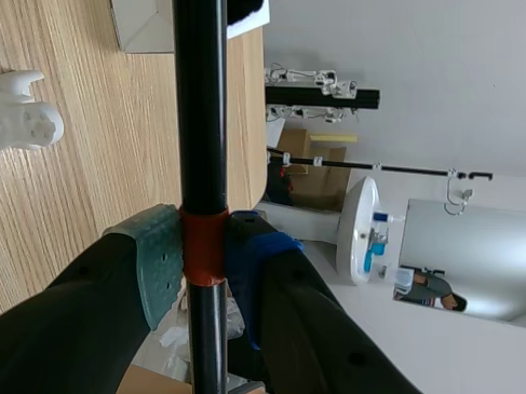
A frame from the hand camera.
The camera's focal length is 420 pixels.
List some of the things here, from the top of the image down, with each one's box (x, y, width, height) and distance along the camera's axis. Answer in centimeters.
cardboard box: [277, 127, 34, 49], 237.7 cm
cardboard box: [291, 146, 60, 66], 247.9 cm

